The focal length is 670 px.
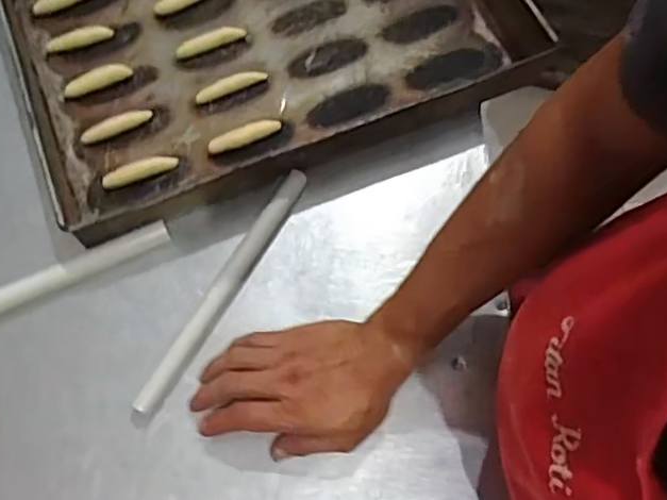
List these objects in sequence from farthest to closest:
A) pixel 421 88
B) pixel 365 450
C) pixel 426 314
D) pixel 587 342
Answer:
pixel 421 88
pixel 365 450
pixel 426 314
pixel 587 342

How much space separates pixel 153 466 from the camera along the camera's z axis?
57.7 centimetres

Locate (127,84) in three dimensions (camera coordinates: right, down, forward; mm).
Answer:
(-223, -179, 712)

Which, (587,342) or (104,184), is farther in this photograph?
(104,184)

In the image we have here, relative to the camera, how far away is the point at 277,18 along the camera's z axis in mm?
743

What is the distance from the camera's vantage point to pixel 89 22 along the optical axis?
2.418 ft

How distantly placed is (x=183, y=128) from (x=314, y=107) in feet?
0.455

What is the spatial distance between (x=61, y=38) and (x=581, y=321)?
2.042 feet

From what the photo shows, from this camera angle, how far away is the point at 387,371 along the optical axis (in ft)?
1.810

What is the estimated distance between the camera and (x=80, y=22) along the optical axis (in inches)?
28.85

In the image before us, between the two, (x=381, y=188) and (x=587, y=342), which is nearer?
(x=587, y=342)

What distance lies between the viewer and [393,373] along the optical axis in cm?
55.0

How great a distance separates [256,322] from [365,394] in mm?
132

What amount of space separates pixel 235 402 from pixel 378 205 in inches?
9.47

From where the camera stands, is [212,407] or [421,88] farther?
[421,88]

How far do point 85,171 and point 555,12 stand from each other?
1095 millimetres

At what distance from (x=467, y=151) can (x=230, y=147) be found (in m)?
0.241

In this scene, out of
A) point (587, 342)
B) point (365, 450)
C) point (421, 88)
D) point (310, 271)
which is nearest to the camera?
point (587, 342)

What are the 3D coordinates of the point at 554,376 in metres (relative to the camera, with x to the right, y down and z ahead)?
(0.117, 0.067, 0.360)

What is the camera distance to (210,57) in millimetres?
719

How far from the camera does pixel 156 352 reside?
1.995ft

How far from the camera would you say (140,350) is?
2.003 feet

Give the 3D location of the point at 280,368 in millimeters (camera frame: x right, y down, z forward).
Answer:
(-45, 100, 561)
